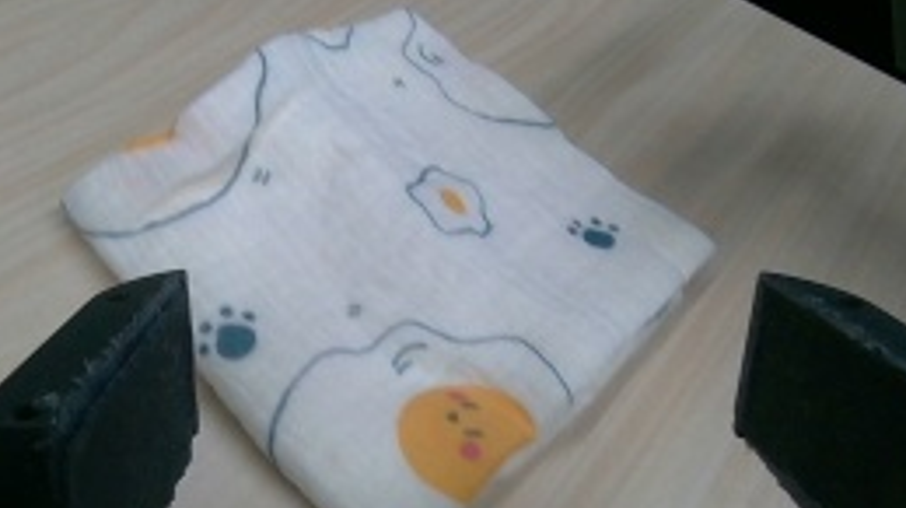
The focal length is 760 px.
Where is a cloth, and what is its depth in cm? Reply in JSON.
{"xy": [435, 275], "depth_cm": 21.5}
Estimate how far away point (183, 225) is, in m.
0.21
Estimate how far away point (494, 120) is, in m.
0.26
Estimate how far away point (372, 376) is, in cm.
19.7
